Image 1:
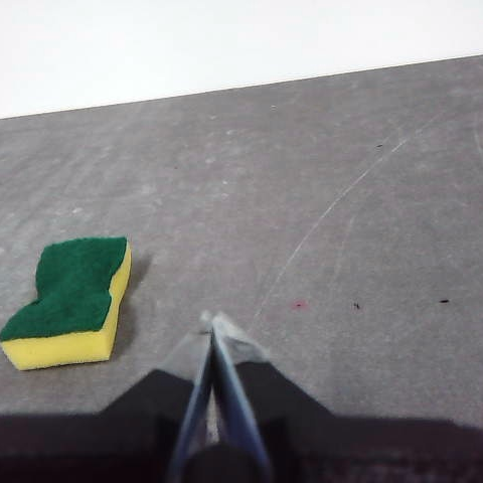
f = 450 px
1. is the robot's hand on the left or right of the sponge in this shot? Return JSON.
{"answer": "right"}
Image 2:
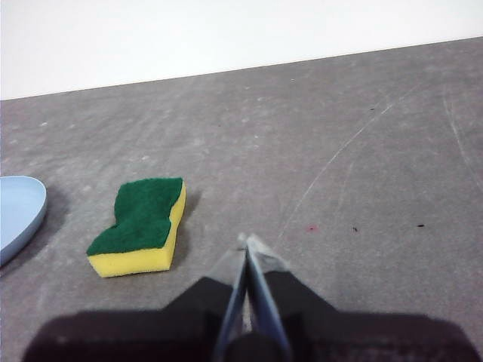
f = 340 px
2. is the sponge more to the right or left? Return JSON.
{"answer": "left"}
